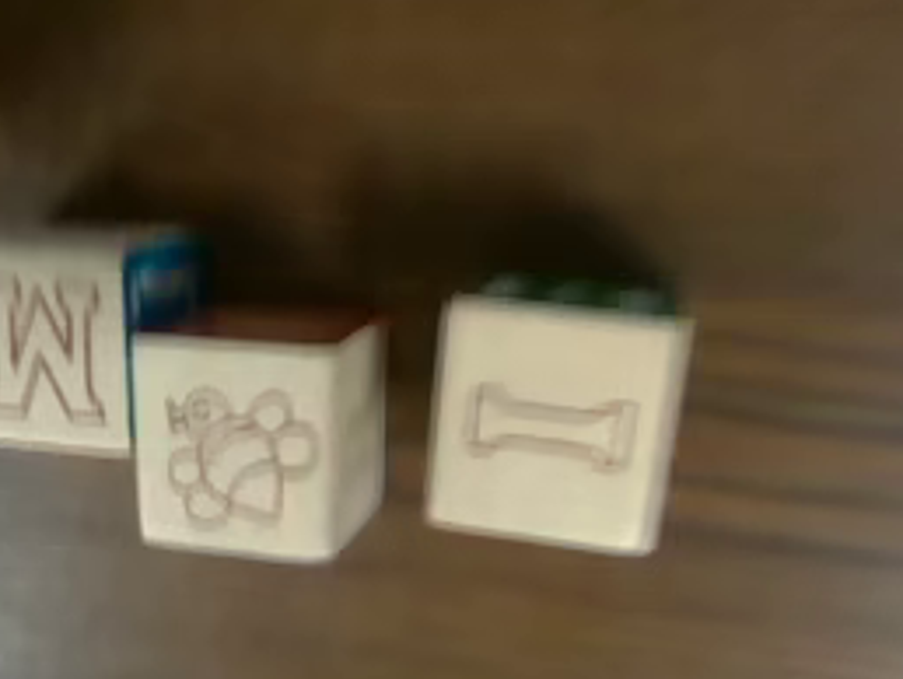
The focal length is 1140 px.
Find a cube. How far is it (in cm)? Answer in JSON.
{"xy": [257, 379], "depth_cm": 15.4}
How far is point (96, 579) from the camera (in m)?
0.208
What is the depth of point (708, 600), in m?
0.178
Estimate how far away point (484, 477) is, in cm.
15.0
